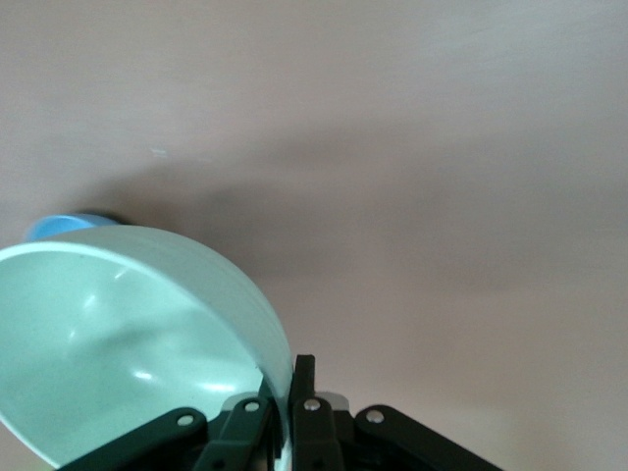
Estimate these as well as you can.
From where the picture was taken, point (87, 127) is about 14.5 inches away.
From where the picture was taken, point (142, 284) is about 7.0 inches away.
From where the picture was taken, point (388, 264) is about 14.1 inches away.
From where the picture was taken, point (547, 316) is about 13.5 inches away.
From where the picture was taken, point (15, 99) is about 14.7 inches away.
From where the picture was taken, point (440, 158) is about 12.3 inches away.
